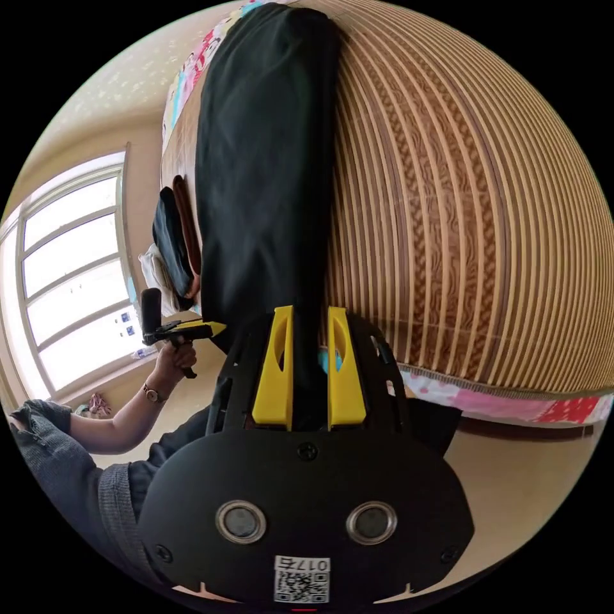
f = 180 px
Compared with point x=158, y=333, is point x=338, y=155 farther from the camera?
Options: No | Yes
No

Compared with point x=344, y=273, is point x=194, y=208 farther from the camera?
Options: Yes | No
Yes

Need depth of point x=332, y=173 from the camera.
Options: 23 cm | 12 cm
12 cm

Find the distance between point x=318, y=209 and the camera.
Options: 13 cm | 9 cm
13 cm

